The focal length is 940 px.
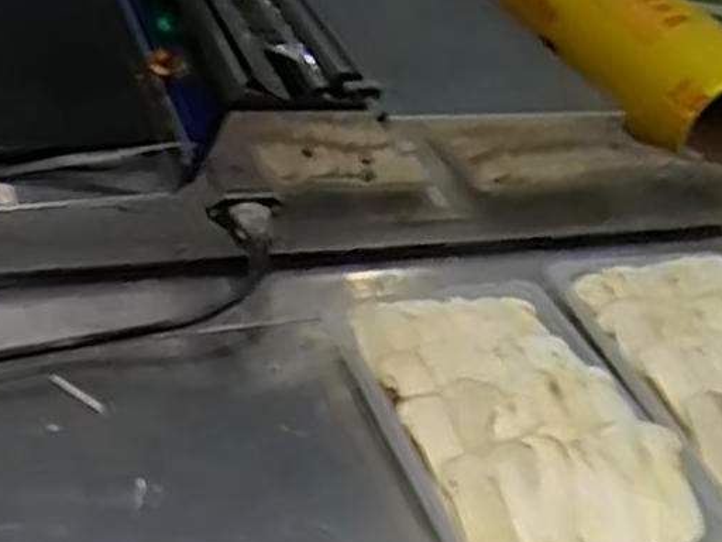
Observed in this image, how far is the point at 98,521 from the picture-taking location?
0.435 meters

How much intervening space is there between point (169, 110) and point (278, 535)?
31.0cm

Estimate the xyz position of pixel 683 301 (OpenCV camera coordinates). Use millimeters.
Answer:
(200, 18, 602)

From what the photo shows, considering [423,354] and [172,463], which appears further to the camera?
[423,354]

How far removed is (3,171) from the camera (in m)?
0.522

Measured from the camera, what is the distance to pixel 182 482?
459 millimetres

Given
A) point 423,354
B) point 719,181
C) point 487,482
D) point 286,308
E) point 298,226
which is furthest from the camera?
point 719,181

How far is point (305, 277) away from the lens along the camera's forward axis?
0.596 meters

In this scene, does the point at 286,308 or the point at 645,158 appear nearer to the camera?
the point at 286,308

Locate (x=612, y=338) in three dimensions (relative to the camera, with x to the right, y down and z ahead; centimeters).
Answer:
(15.1, 4.0, 57.9)

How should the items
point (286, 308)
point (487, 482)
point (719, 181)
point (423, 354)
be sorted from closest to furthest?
point (487, 482) < point (423, 354) < point (286, 308) < point (719, 181)

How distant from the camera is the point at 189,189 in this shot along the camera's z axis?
538mm

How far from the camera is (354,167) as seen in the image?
2.178 ft

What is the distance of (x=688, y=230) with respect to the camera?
725 millimetres

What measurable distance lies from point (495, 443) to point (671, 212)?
0.318m

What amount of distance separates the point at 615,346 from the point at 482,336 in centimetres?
8.9

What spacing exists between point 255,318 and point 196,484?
0.404 ft

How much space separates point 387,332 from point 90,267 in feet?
0.582

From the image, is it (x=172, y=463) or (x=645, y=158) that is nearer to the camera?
(x=172, y=463)

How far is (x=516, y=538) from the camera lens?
445mm

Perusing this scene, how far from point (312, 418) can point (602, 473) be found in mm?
147

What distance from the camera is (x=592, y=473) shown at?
1.549 ft

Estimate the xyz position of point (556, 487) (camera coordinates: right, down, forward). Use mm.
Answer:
(93, 103, 463)
